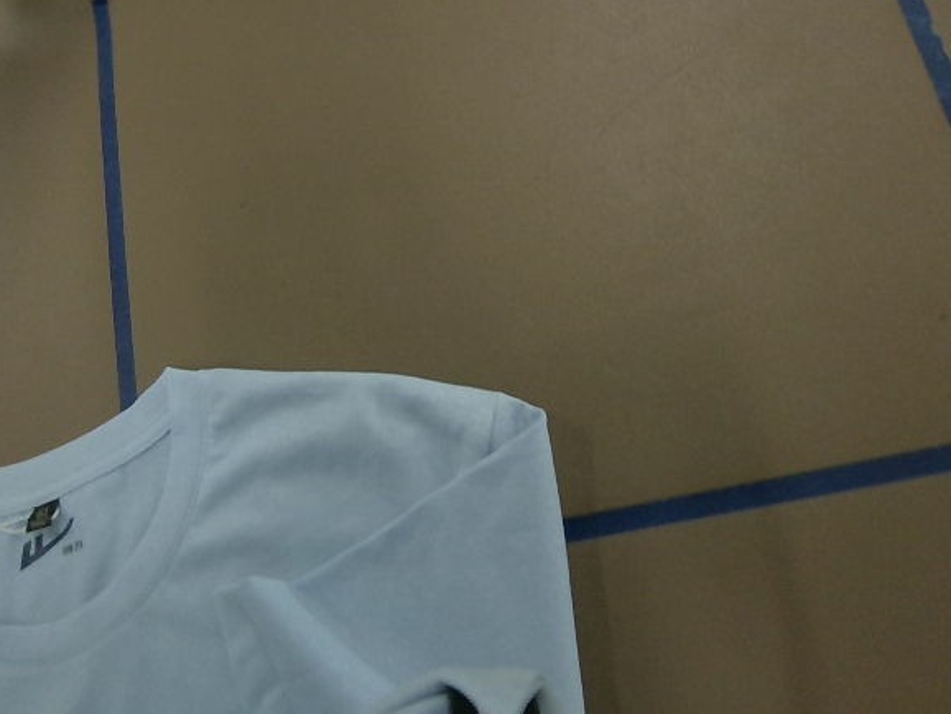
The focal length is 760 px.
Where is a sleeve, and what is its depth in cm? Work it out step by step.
Position in the image: (441, 614)
Edges: (222, 589), (564, 550)
Size in pixels = sqrt((564 - 222)^2 + (589 - 550)^2) = 344 px
True size ≈ 15.4 cm
Depth = focal length * true size / size in pixels = 760 * 15.4 / 344 = 34.0 cm
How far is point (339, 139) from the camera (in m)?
0.388
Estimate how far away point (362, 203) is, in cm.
37.5
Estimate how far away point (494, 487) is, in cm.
31.9
